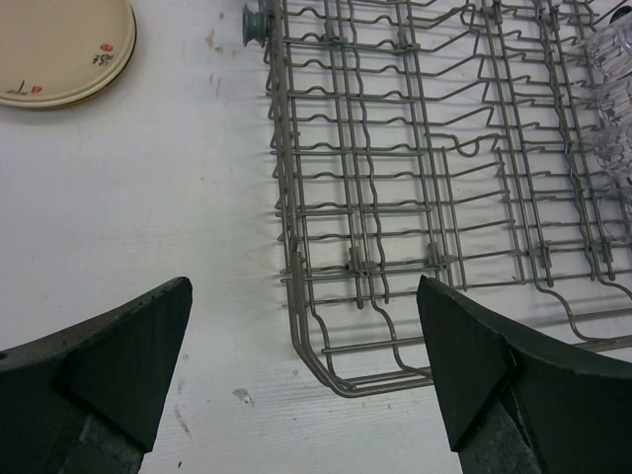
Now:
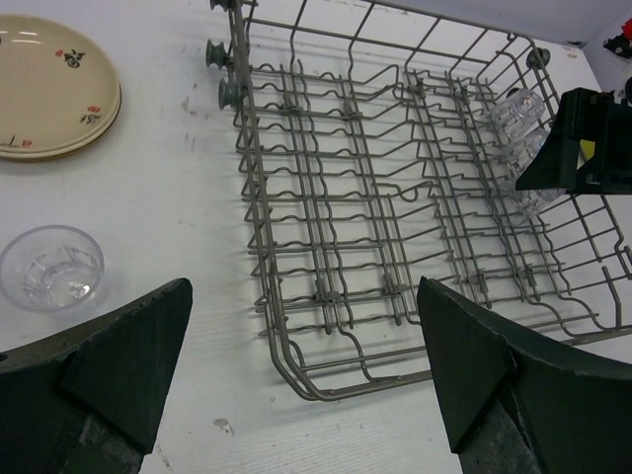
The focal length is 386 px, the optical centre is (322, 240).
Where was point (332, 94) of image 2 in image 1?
[384, 20]
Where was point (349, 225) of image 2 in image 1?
[393, 184]
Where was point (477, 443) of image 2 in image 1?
on the gripper
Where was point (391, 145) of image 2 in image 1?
[452, 86]
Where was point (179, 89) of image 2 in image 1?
[203, 19]
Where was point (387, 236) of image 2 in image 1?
[437, 198]
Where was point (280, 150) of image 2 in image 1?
[318, 93]
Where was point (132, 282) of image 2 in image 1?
[152, 244]
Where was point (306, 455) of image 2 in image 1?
[328, 431]
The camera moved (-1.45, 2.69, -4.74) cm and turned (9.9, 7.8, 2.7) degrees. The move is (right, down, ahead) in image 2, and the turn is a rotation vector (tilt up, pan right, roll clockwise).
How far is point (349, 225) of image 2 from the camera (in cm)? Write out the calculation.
In image 1: (393, 184)
Lens distortion: small
With the camera's turn undone = (393, 184) rotated by (-9.9, -7.8, -2.7) degrees = (338, 250)
Parallax in y = 250 - 225 = 25 px
Pixels from centre = 250 - 240 = 10 px
Depth = (focal length × move down - pixels from centre × move ahead) / parallax = (386 × 2.69 - 10 × (-4.74)) / 25 = (1038.34 - (-47.4)) / 25 = 1085.74 / 25 = 43.4 cm
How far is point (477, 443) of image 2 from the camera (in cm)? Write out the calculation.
In image 1: it moves with the camera, so can't triangulate
Depth ≈ 9.5 cm
